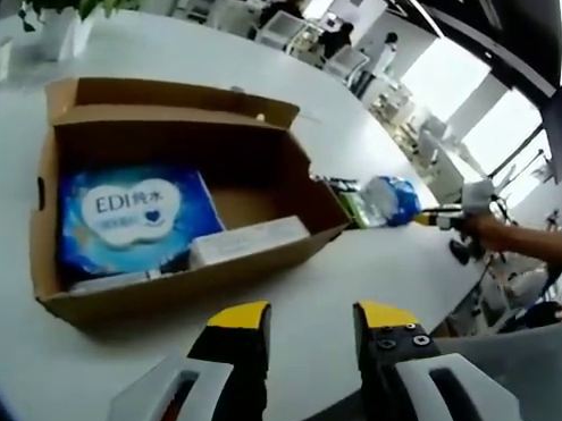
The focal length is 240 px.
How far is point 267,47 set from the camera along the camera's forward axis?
0.903 meters

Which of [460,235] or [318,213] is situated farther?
[460,235]

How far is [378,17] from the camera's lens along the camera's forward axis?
4.631 metres

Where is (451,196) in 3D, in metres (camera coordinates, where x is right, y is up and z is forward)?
(1.659, 0.118, 1.929)

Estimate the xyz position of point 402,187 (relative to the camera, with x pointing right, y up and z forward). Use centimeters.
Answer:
(25.0, 4.6, 45.0)

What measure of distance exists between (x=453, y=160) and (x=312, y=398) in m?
2.510

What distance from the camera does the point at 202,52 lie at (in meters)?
0.560

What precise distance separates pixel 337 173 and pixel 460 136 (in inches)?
187.53

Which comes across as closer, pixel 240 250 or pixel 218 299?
pixel 240 250

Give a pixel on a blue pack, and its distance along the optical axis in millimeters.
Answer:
[131,217], 200 millimeters

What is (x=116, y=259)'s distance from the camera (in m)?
0.171

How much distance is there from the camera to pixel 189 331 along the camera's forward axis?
0.192 m

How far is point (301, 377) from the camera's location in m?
0.207

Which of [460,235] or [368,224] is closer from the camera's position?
[368,224]

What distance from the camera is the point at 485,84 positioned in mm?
2994

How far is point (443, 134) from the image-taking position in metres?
3.285

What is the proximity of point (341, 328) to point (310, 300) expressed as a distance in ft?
0.178

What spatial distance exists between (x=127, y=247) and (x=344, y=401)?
0.890 ft
